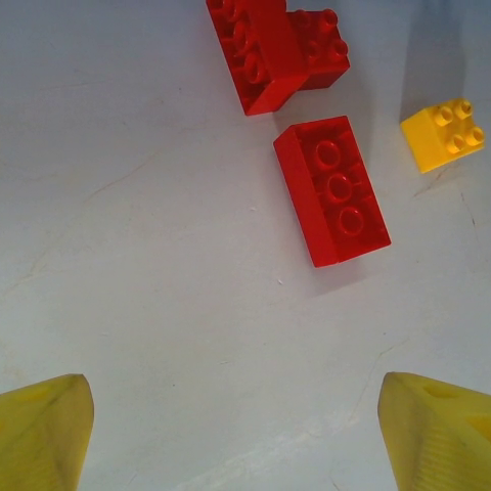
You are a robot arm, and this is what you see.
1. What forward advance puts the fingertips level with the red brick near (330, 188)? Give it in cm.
10.4 centimeters
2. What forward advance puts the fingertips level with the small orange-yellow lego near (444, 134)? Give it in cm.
14.8 centimeters
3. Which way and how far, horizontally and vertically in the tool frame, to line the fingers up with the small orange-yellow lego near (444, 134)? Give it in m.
right by 0.112 meters; up by 0.033 meters
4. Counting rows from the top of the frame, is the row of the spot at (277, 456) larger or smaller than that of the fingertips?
larger
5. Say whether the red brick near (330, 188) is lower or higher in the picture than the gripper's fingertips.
higher
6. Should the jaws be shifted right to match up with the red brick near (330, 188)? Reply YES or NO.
YES
